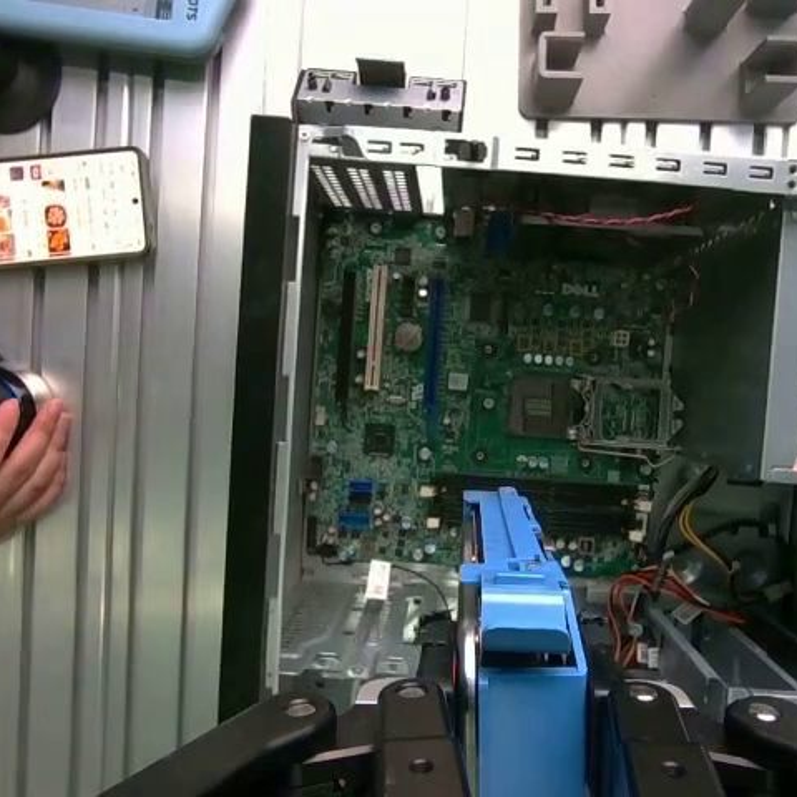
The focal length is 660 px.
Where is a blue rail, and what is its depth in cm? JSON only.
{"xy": [520, 606], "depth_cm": 13.5}
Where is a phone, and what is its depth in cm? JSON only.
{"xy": [39, 206], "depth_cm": 46.2}
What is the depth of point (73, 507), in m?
0.48
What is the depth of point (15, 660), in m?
0.48
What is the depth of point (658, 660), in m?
0.43
